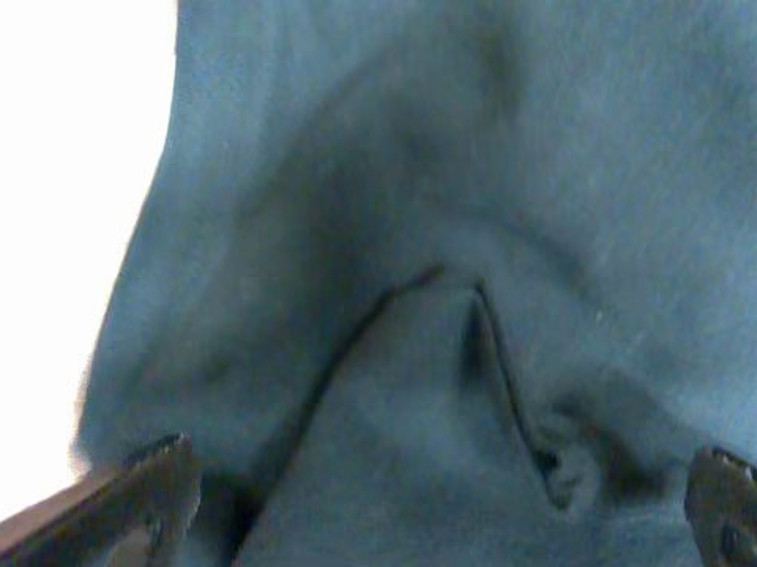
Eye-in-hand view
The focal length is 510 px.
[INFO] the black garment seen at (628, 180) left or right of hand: right
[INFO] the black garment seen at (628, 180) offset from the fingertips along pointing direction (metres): 0.058
